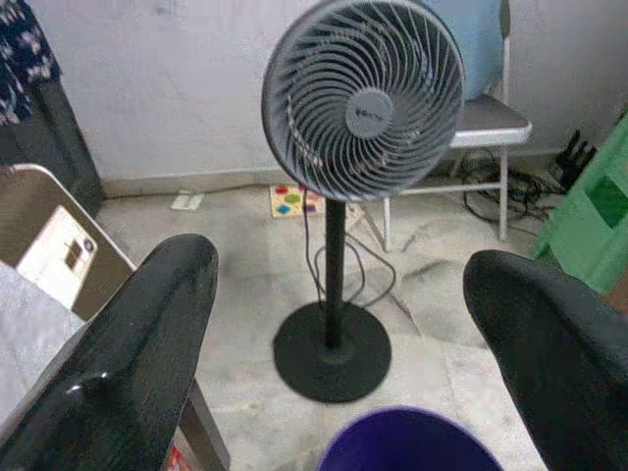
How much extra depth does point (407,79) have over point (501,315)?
~40.3 centimetres
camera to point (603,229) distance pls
~95.4 centimetres
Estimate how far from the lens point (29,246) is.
~29.3 centimetres
